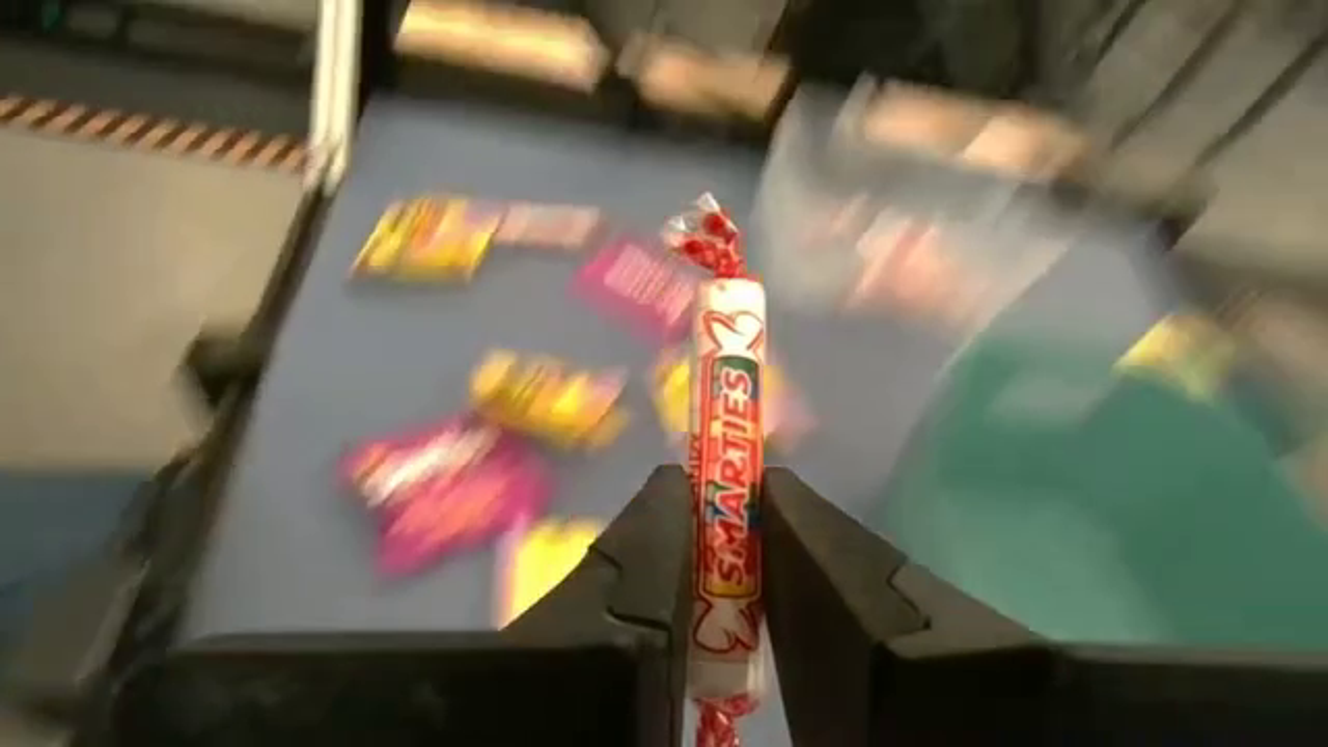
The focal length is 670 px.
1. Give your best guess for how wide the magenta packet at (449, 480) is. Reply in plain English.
To grasp the magenta packet at (449, 480), the gripper must open about 81 millimeters.
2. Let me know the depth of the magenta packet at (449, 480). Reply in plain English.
The magenta packet at (449, 480) is at a depth of 316 millimeters.
